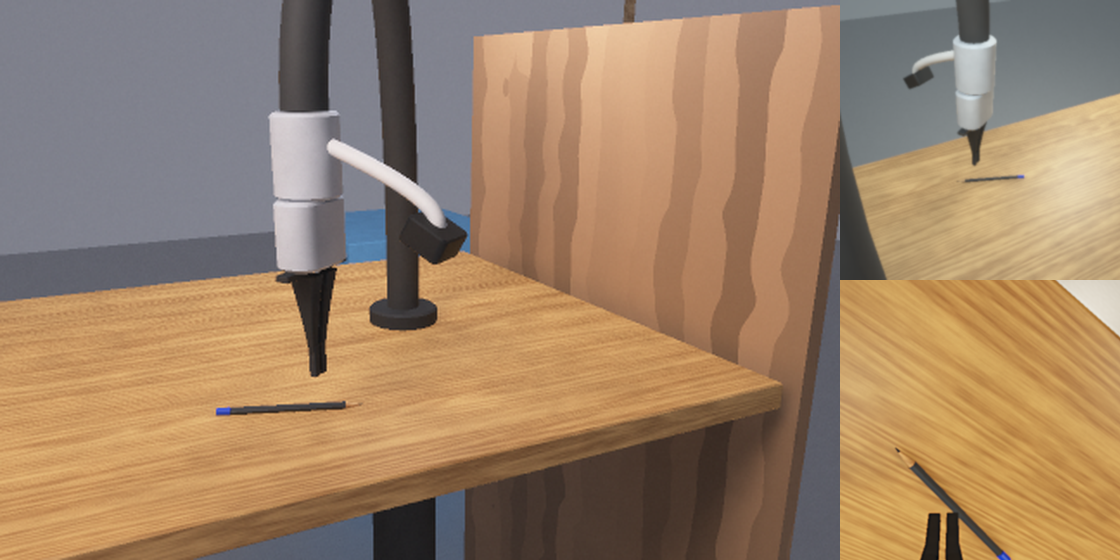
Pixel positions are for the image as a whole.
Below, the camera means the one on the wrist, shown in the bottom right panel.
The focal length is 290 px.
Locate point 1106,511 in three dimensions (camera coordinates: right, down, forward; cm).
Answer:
(9.8, 7.2, 23.1)

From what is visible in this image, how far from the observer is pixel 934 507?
22.0 cm

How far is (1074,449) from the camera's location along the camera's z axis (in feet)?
0.679

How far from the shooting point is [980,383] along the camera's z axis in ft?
0.604

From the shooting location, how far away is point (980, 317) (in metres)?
0.169

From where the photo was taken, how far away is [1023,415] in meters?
0.195

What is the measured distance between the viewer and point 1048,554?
0.247 metres

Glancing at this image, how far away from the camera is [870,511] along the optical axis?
218mm

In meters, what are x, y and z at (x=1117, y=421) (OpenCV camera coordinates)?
(0.089, 0.002, 0.201)

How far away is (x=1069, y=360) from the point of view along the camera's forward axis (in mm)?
183

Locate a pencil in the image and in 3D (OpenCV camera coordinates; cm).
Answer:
(954, 507), at (-1.9, 6.5, 21.2)
